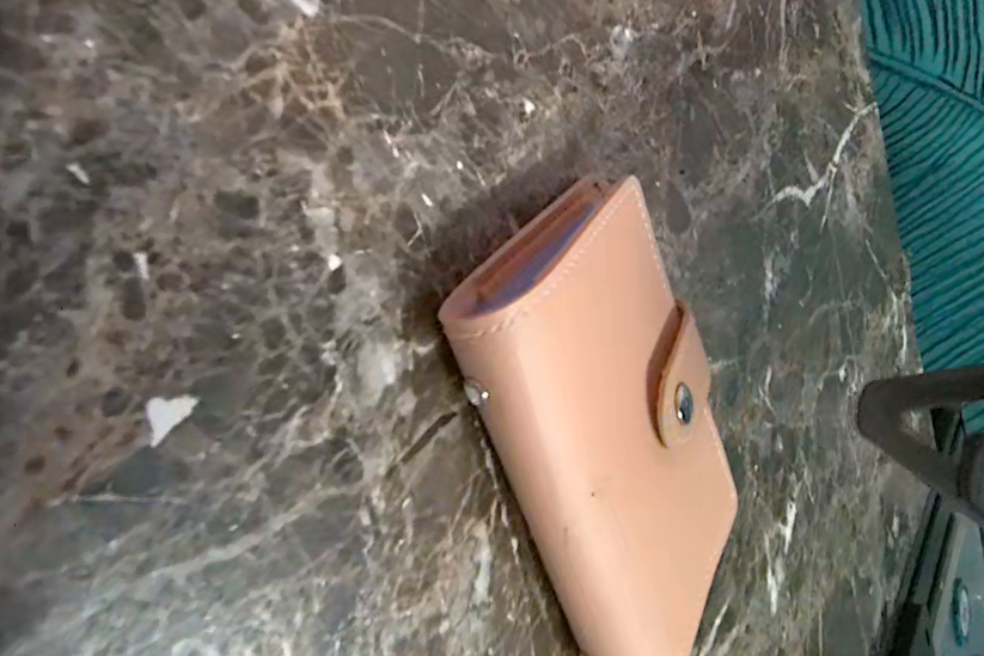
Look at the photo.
the holder range from camera	18.0 centimeters
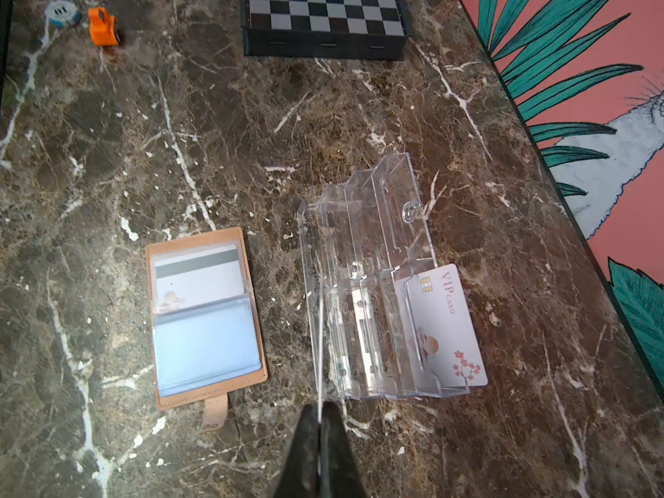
the pale blue panel range from camera	27.4 centimeters
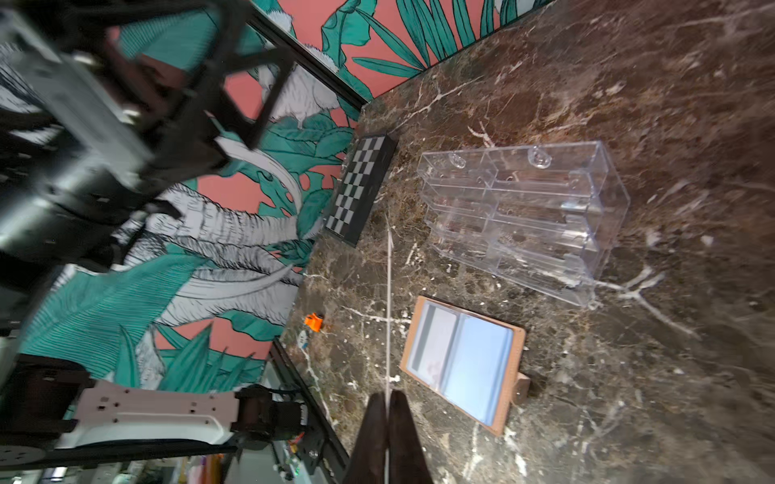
the chequered board range from camera	60.3 centimeters
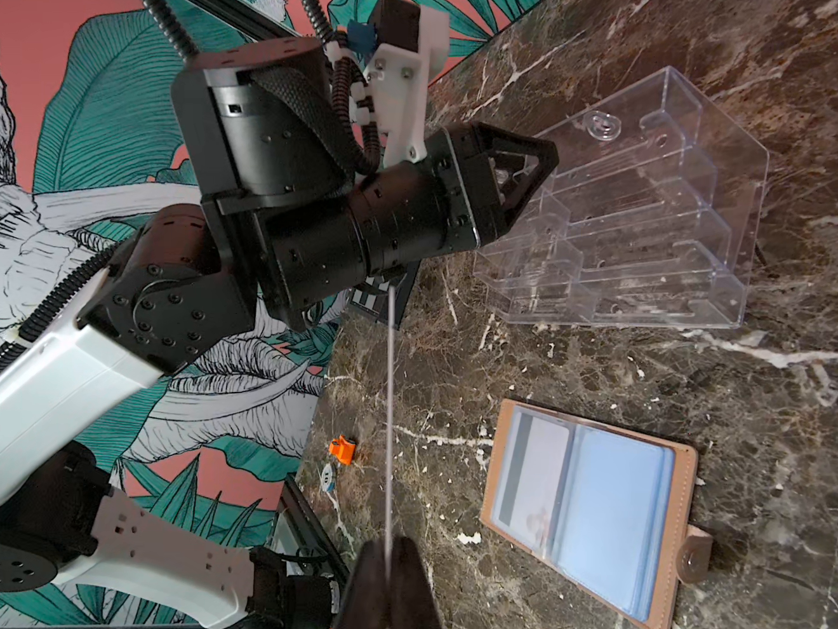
the pale blue card range from camera	27.9 centimeters
